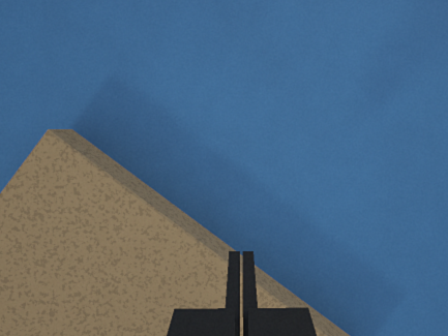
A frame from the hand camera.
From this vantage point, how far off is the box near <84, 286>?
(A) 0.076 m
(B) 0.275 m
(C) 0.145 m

(C)

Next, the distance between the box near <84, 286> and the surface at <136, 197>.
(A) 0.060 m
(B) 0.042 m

(B)

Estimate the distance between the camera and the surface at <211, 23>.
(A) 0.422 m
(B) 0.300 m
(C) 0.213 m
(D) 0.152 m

(D)

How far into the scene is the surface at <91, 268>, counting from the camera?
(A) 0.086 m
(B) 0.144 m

(B)

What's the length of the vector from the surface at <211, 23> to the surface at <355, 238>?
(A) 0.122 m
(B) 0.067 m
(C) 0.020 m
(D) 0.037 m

(A)

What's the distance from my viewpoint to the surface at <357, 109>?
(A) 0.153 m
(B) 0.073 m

(A)

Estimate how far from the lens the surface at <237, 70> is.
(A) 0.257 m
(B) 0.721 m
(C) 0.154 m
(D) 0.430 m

(C)

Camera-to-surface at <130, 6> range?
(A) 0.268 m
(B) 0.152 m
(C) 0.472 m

(B)

